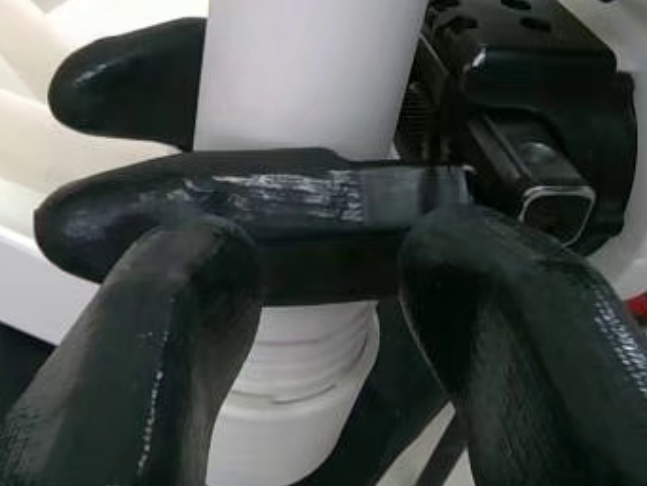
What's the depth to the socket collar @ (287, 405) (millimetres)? Estimated at 183 mm.
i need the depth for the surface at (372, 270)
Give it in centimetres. Close to 12.3 cm.
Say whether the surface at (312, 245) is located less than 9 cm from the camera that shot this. no
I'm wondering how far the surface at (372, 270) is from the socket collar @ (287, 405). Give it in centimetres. 7.1 cm or so.
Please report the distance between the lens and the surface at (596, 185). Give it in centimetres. That's 14.3 cm.
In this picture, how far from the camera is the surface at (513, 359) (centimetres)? Roughly 7.2 cm from the viewpoint.
